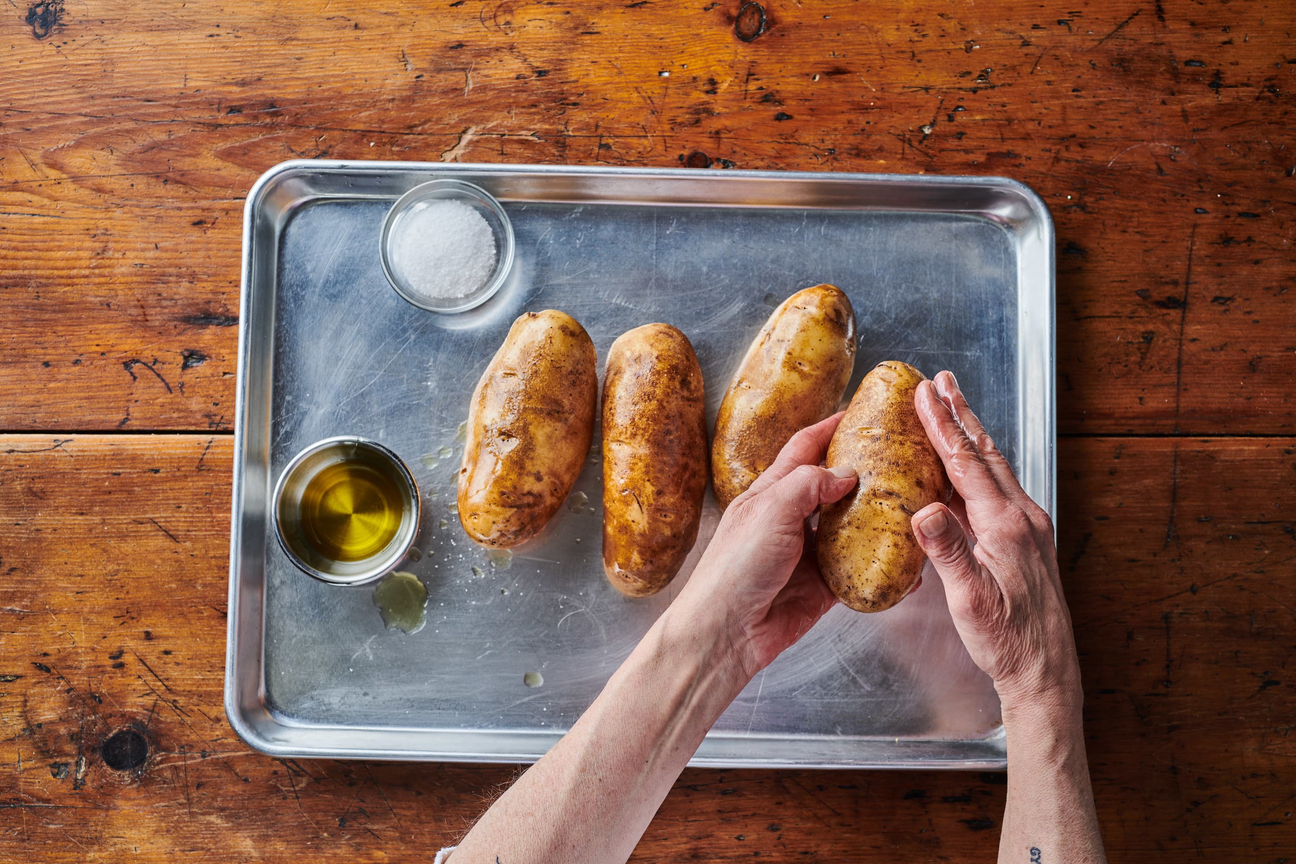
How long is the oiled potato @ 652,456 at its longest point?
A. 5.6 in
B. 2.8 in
A. 5.6 in
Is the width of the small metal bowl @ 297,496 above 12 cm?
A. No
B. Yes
A. No
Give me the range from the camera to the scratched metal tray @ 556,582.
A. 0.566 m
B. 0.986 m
A. 0.566 m
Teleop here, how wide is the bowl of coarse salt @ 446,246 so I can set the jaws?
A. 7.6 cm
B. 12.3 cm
A. 7.6 cm
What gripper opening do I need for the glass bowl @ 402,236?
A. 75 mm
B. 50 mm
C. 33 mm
A. 75 mm
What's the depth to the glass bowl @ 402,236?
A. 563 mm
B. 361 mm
A. 563 mm
